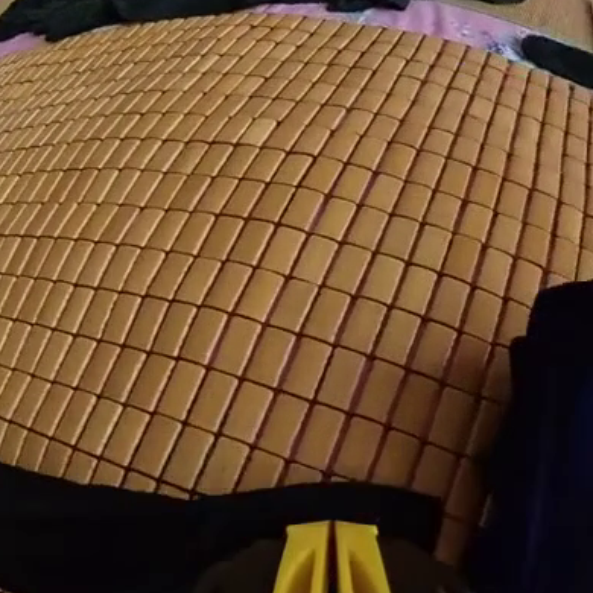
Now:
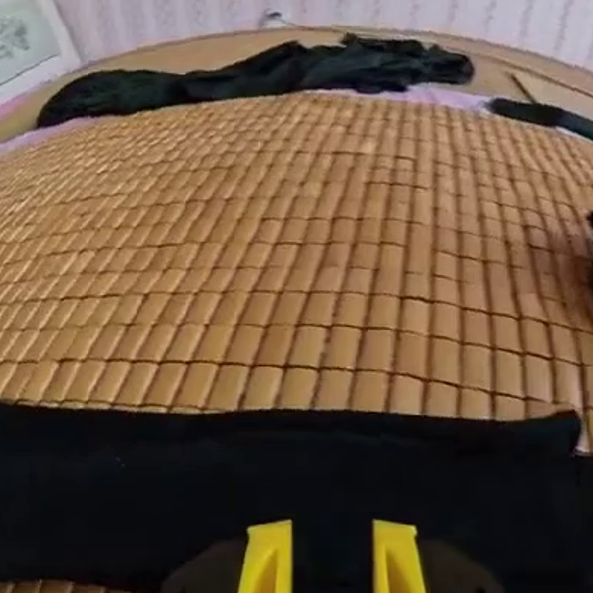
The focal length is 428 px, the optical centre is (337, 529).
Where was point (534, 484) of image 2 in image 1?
out of view
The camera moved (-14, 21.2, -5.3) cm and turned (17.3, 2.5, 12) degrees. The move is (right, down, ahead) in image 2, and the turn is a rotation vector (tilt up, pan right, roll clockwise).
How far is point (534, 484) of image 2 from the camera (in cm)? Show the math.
In image 1: out of view, so can't triangulate
Depth by eye ≈ 21.2 cm
